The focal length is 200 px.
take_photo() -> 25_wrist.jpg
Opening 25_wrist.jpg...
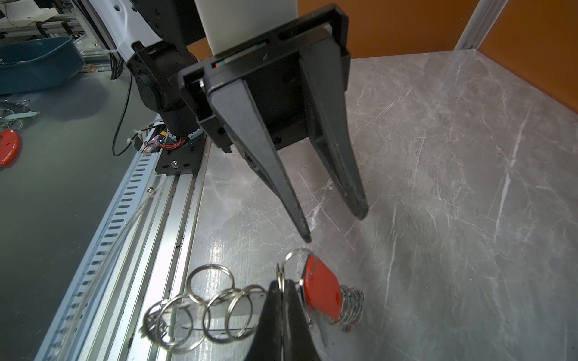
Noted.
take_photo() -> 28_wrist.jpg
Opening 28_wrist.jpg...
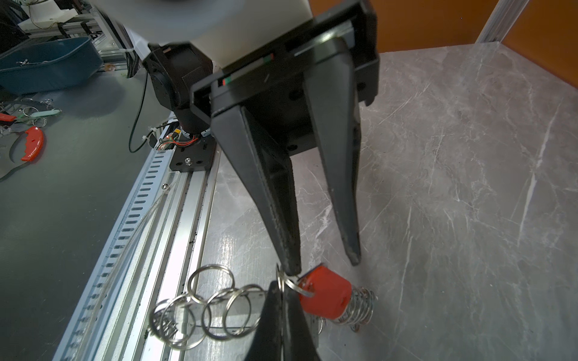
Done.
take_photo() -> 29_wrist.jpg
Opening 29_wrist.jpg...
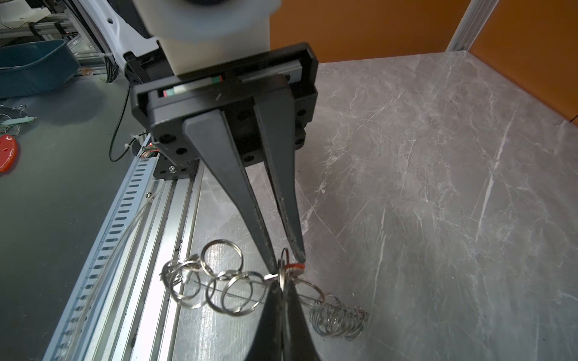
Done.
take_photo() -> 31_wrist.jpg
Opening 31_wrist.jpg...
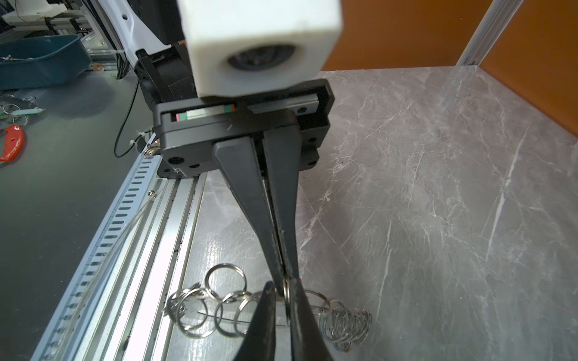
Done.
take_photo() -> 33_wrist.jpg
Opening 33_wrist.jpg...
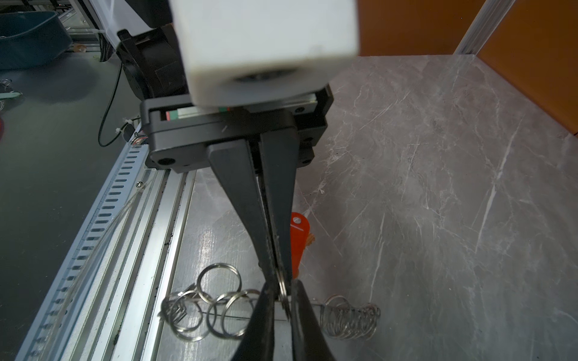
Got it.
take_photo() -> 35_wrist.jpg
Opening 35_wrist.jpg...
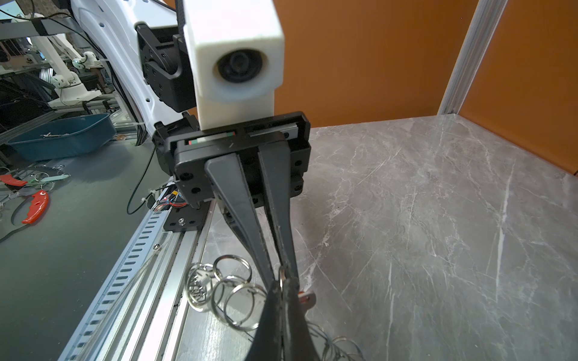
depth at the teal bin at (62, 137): 552 mm
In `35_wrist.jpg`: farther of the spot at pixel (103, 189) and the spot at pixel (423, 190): The spot at pixel (103, 189)
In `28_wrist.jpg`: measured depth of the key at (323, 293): 105 mm
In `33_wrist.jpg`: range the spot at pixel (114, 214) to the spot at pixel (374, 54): 716 mm
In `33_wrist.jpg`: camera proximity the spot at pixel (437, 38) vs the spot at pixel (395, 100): The spot at pixel (395, 100)
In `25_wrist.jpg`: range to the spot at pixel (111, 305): 226 mm
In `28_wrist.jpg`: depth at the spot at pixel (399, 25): 551 mm
